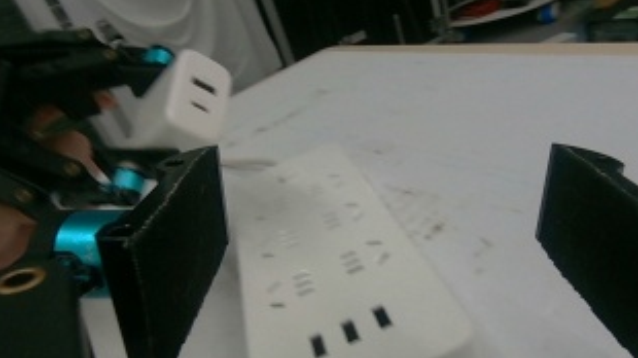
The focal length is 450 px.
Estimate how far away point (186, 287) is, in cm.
8.8
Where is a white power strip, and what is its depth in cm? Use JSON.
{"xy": [365, 356], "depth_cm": 16.6}
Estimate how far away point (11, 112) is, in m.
0.221
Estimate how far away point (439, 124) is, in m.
0.382
